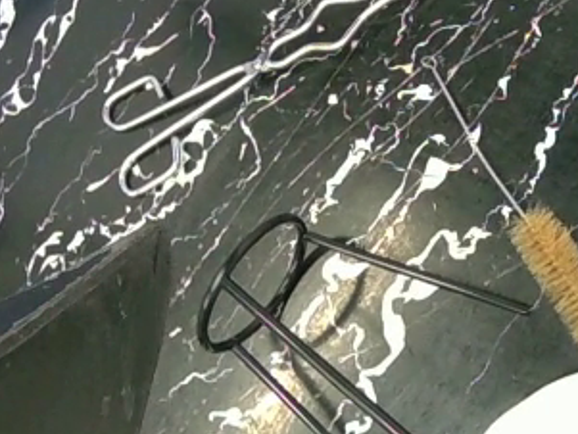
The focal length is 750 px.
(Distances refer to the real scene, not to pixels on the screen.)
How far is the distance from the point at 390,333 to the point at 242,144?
0.149 metres

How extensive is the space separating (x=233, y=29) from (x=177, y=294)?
17.1 centimetres

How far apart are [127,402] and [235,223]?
0.329 m

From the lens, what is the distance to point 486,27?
409 millimetres

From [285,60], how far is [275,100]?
2.6 centimetres

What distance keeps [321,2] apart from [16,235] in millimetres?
259

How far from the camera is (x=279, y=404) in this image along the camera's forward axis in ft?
1.395

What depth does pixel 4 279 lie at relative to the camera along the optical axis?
53.4cm

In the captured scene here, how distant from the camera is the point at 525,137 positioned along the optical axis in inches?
15.29

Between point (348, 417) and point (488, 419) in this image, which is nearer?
point (488, 419)

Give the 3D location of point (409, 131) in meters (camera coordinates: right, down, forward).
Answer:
(0.069, -0.048, 0.419)

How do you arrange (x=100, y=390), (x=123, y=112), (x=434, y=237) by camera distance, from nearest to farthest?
(x=100, y=390), (x=434, y=237), (x=123, y=112)

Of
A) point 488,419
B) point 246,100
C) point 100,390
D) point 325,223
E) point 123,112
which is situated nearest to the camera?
point 100,390

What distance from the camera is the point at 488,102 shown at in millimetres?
401

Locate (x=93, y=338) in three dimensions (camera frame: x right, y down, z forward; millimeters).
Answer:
(-28, 17, 117)

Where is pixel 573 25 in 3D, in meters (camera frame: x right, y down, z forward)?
(0.154, -0.104, 0.386)

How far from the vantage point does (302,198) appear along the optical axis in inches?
17.43

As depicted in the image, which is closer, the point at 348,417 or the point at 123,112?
the point at 348,417

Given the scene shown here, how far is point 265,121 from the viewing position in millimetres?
464

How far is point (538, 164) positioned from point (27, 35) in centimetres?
38.8

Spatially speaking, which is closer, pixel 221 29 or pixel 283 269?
pixel 283 269

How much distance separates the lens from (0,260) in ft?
1.766

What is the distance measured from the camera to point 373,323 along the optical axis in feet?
1.341
